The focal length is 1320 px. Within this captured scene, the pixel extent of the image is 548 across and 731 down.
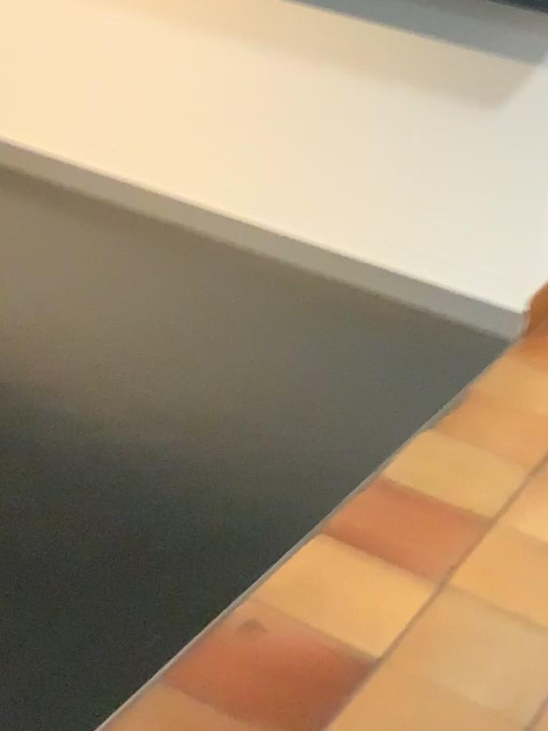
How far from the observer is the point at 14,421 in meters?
2.69

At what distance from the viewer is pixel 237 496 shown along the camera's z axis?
2550 mm

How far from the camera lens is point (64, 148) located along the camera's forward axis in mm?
3778

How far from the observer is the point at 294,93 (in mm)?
3360

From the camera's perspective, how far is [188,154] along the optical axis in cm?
358

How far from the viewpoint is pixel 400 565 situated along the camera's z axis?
2.42 m

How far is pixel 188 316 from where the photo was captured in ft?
10.8

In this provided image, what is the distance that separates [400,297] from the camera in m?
3.42

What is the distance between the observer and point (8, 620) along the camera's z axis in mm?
2130
